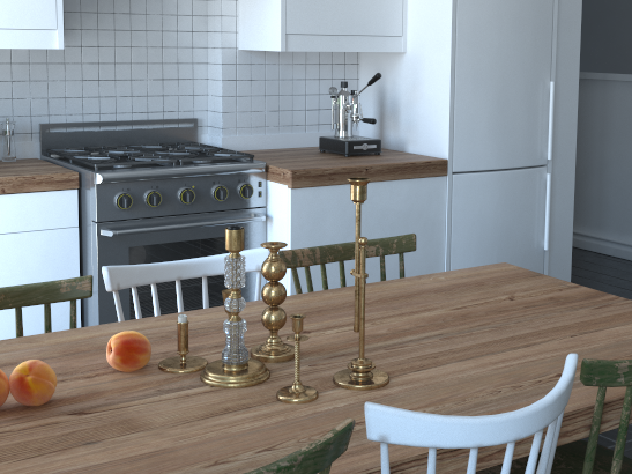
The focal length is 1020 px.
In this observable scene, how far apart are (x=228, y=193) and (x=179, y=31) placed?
92 centimetres

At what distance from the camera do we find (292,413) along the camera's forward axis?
189 cm

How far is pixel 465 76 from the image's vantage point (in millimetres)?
4328

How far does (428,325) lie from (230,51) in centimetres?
239

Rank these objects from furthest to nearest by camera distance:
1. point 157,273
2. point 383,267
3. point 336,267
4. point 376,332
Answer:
point 336,267
point 383,267
point 157,273
point 376,332

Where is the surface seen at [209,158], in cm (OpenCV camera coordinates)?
(-42, -31, 404)

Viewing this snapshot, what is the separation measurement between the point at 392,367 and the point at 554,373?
0.34 m

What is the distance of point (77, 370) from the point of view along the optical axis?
2.15 meters

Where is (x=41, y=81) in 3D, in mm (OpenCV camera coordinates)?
(-1124, -641, 4253)

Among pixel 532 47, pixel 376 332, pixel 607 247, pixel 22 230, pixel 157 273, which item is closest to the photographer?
pixel 376 332

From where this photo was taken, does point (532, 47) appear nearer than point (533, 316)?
No

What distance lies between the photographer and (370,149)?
4.46 meters

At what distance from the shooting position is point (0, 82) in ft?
13.7

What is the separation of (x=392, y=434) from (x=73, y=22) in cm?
316

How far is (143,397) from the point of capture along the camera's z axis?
78.4 inches

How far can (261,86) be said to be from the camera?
15.2ft

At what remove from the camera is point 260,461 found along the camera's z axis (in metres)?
1.68

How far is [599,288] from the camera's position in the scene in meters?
5.71

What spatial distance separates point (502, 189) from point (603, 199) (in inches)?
91.2

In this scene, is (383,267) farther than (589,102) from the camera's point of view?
No

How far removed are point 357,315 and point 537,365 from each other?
1.36 feet

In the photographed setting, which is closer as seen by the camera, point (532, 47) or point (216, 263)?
point (216, 263)

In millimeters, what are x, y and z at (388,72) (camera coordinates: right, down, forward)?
(337, -764, 4676)
